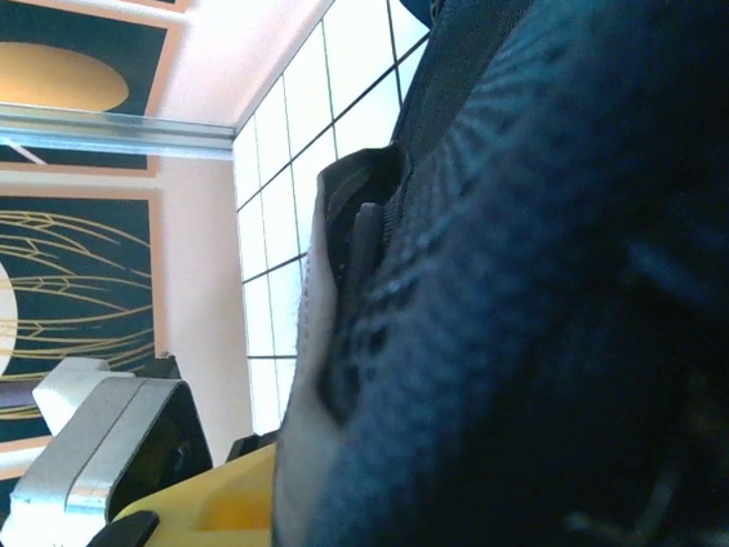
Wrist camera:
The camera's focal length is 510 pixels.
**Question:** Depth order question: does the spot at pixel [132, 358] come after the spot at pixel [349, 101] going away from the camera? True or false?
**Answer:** true

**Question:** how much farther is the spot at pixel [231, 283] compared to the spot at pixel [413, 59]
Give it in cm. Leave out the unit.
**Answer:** 40.5

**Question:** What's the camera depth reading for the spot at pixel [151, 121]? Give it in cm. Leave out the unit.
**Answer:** 69.3

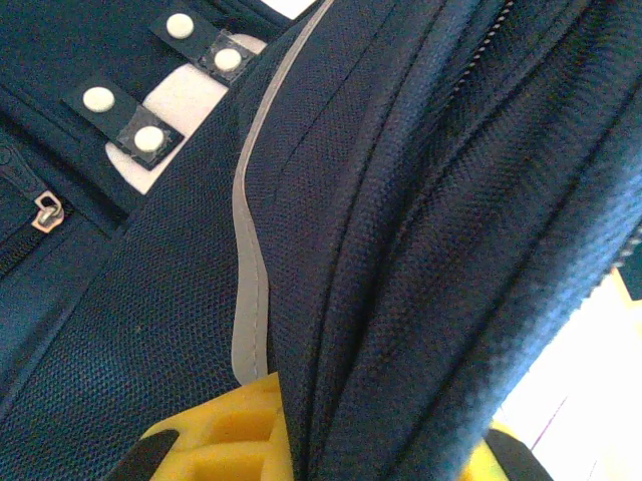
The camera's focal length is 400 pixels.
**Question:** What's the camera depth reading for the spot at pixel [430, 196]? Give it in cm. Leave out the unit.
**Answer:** 6.4

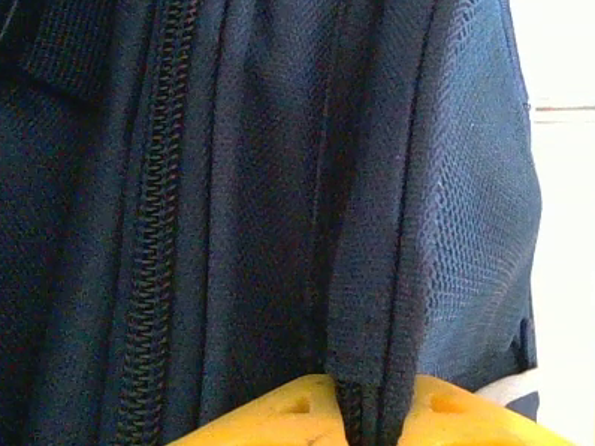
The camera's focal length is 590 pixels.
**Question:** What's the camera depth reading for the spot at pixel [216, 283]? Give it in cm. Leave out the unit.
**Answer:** 9.5

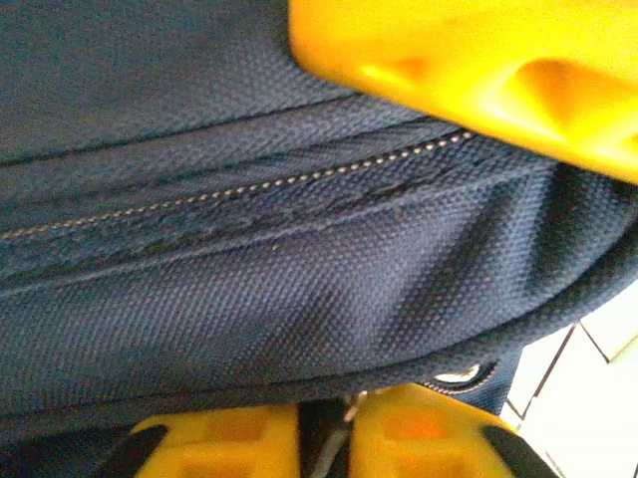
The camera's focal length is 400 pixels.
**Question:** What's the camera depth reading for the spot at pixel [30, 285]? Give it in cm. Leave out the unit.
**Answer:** 6.1

